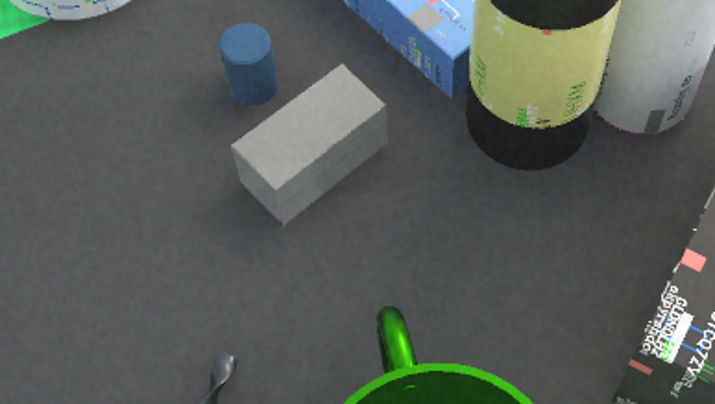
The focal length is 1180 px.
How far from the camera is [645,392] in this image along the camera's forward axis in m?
0.470

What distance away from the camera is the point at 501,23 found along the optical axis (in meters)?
0.459

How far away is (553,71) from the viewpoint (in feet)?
1.556

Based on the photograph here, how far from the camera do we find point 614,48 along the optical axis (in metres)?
0.508

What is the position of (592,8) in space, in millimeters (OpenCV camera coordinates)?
(89, -74, 440)

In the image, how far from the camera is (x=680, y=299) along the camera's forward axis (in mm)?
445

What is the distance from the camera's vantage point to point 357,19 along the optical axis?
1.949 ft

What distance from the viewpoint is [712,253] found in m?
0.453

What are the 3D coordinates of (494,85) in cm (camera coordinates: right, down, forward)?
(5.8, -5.0, 50.0)

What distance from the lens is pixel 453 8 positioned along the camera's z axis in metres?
0.551

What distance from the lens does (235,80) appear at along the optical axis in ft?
1.820
